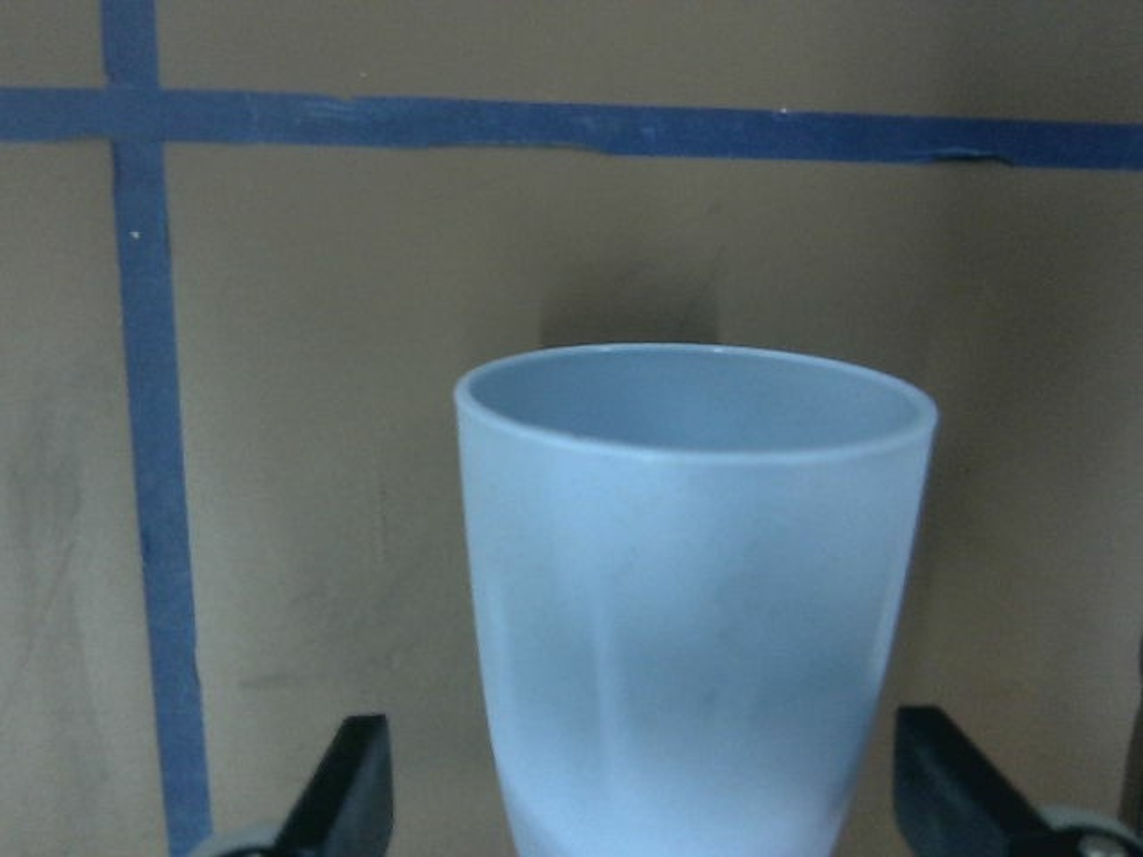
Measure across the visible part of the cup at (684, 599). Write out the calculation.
Physical span ≈ 7.9 cm
Edges: (474, 599), (901, 599)
Span in the image = 901 - 474 = 427 px
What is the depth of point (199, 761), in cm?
18.7
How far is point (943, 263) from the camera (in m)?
0.187
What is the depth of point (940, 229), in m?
0.185
